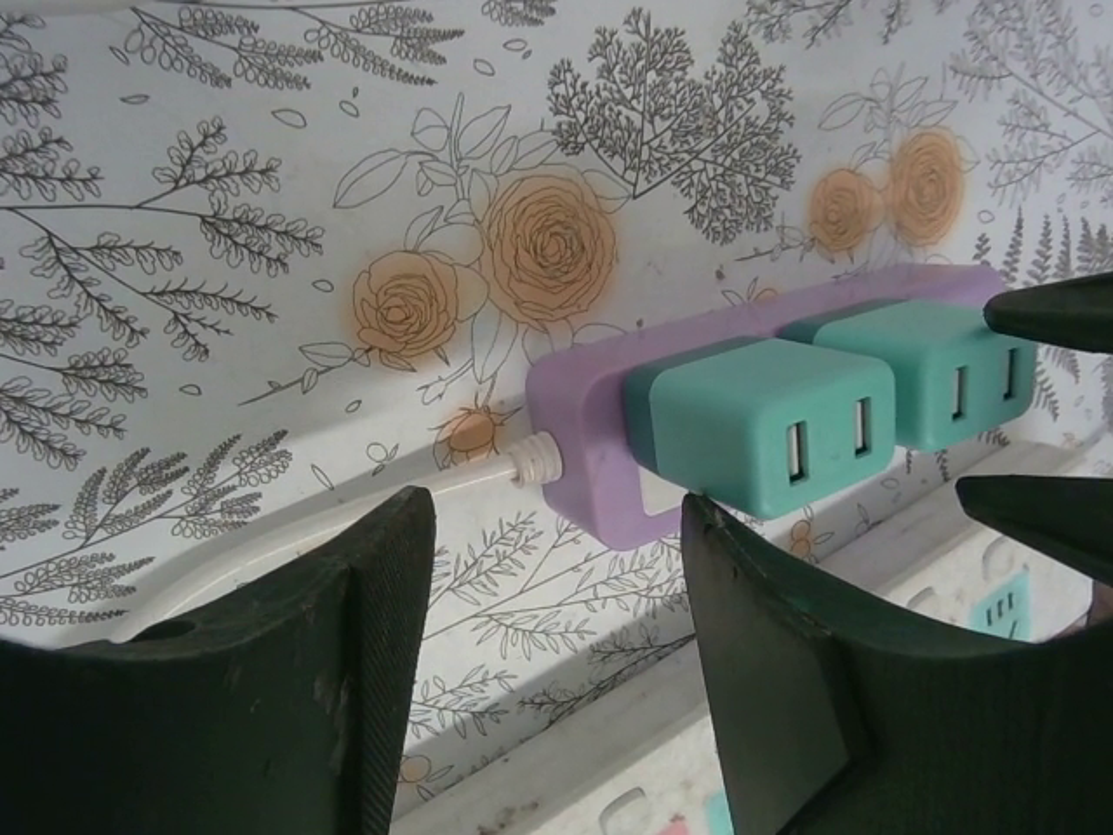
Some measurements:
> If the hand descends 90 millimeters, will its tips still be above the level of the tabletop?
no
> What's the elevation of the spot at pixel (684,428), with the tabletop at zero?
58 millimeters
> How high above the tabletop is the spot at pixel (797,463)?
76 millimeters
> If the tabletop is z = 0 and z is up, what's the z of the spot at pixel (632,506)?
31 millimeters
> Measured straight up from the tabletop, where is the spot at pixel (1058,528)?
94 millimeters
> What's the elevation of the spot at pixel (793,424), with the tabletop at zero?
77 millimeters
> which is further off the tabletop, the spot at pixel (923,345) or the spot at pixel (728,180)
the spot at pixel (923,345)
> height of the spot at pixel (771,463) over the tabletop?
77 millimeters
